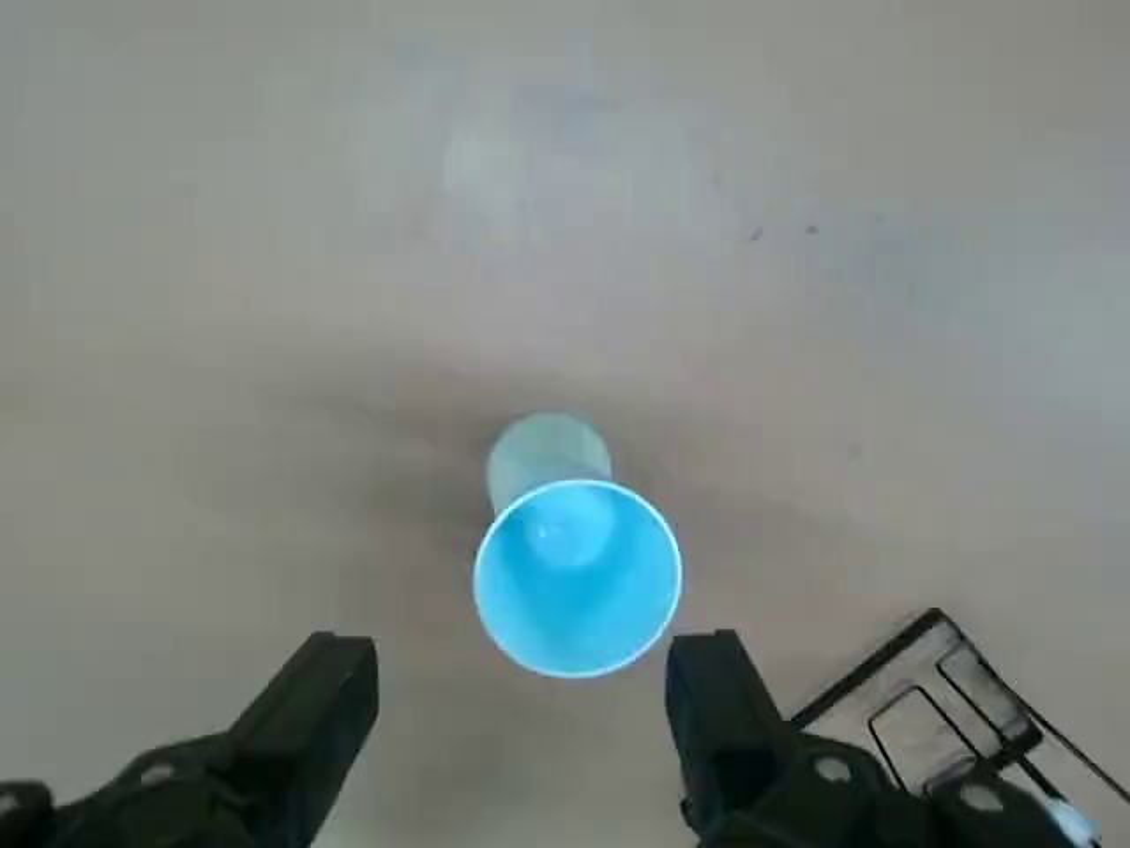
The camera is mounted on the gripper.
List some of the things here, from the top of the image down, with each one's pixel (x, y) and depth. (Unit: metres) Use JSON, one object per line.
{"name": "light blue plastic cup", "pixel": [576, 575], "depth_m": 0.335}
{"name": "black wire rack", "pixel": [927, 702], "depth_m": 0.461}

